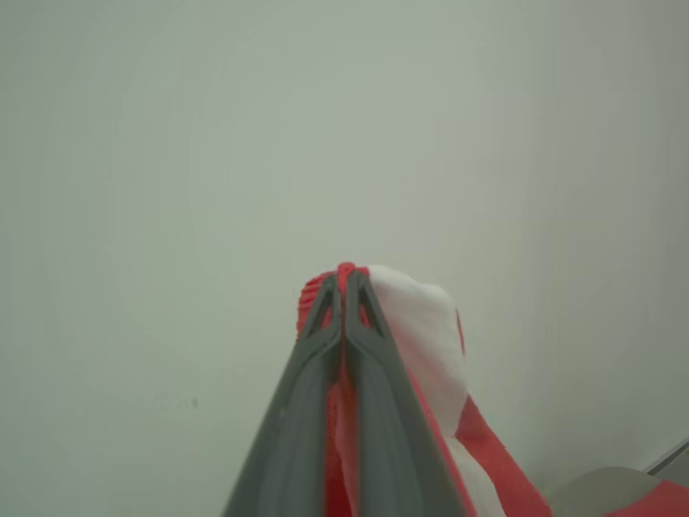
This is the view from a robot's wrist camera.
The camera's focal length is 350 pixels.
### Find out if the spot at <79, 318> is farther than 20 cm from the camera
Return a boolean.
true

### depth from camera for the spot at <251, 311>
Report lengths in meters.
0.415 m

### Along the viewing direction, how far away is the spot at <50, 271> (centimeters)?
32.5 cm

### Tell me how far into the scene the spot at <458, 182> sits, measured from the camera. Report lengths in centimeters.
52.8 cm

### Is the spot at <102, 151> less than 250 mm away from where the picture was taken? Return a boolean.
false

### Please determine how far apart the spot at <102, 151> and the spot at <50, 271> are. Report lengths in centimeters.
12.8 cm

